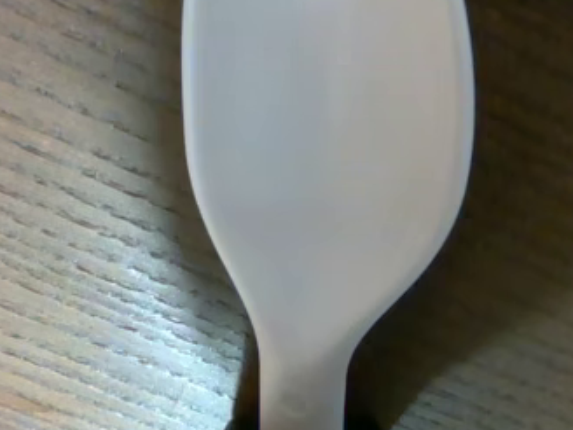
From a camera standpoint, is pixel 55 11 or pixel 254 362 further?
pixel 254 362

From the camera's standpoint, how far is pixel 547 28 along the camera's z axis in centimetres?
6.2

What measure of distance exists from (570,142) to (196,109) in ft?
0.148

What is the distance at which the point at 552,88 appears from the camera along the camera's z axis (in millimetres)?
65

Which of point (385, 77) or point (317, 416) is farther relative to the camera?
point (317, 416)

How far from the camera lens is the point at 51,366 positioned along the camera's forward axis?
98 millimetres

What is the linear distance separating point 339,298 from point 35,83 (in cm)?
4.8

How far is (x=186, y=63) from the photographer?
66 millimetres

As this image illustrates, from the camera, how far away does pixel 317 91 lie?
64 millimetres

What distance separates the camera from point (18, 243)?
0.284ft

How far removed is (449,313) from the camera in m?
0.081

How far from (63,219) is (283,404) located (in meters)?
0.042

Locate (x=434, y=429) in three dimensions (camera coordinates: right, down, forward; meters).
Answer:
(0.025, 0.036, 0.092)

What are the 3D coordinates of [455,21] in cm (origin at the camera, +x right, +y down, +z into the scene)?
(1.8, -2.0, 6.0)

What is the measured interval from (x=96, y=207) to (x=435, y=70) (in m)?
0.049

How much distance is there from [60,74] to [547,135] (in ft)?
0.199

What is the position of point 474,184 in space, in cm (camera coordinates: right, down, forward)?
(2.4, -0.4, 7.2)

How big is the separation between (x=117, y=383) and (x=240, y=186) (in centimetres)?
4.8

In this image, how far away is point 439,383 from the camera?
3.43 inches

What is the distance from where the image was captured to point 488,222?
0.074 metres

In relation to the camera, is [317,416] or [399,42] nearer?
[399,42]
